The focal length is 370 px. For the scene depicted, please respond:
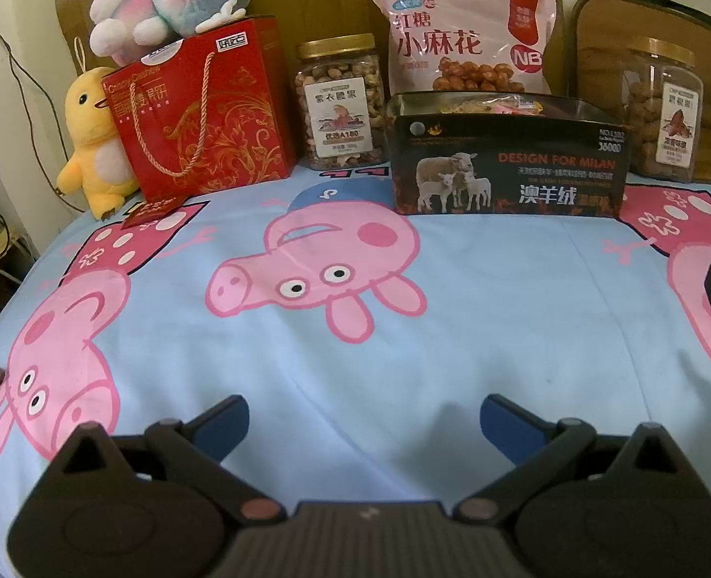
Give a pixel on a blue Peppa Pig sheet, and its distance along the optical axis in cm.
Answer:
(459,318), 20.2 cm

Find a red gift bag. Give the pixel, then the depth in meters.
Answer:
(201, 115), 0.331 meters

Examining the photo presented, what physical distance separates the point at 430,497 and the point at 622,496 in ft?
0.32

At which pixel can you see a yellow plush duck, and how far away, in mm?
(90, 139), 371 mm

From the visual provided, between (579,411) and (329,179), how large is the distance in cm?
32.2

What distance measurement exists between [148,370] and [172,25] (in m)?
0.37

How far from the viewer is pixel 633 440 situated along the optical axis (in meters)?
0.07

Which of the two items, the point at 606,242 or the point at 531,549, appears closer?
the point at 531,549

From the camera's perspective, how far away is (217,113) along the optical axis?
356 mm

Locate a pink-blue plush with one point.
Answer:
(166, 6)

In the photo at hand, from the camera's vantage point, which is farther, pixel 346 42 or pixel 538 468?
pixel 346 42

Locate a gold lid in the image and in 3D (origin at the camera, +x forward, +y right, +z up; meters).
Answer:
(335, 47), at (0.324, -0.023, 0.251)

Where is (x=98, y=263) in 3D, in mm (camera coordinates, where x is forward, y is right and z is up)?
(337, -284, 33)

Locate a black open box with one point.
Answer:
(509,169)

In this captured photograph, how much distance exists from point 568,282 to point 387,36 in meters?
0.38

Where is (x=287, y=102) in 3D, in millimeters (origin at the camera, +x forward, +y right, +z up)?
(403, -84, 226)

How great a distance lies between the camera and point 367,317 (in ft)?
0.70

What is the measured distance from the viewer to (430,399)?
16.6 cm

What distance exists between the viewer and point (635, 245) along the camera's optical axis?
0.23 m

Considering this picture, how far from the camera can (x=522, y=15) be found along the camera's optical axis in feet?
1.08

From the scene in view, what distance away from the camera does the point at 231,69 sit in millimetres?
324

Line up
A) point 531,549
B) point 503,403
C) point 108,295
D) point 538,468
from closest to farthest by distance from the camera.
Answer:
point 531,549, point 538,468, point 503,403, point 108,295

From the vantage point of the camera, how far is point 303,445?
0.16m
